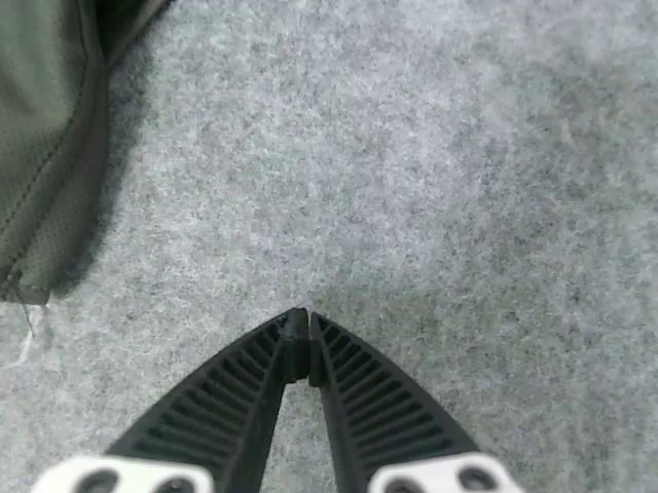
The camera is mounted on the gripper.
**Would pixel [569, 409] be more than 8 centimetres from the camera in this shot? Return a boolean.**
true

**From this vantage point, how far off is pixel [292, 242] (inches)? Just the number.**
5.5

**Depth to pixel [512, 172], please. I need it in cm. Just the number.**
14.2

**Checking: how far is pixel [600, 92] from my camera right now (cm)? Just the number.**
14.4

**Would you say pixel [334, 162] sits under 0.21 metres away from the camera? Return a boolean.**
true

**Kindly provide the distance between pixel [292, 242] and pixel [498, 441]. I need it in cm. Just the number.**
8.3

